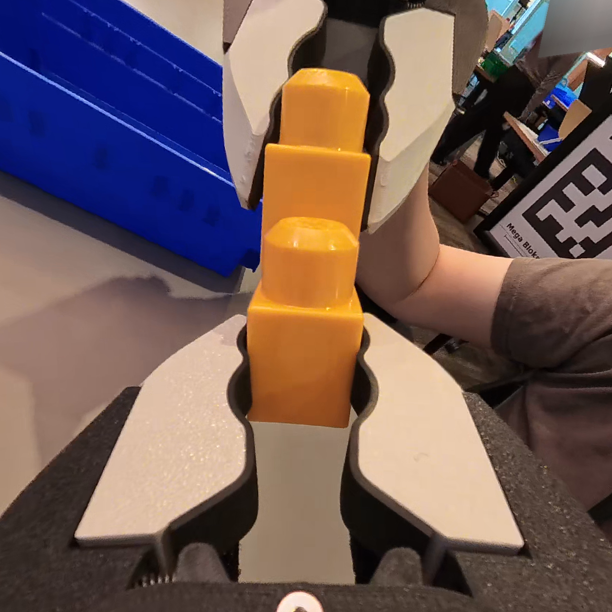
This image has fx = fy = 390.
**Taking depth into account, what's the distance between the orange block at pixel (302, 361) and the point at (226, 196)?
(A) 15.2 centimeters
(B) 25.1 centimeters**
(B) 25.1 centimeters

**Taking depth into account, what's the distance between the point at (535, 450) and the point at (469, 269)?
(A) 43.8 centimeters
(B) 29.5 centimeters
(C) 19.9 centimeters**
(C) 19.9 centimeters

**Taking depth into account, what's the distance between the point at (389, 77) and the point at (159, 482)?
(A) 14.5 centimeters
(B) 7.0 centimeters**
(A) 14.5 centimeters

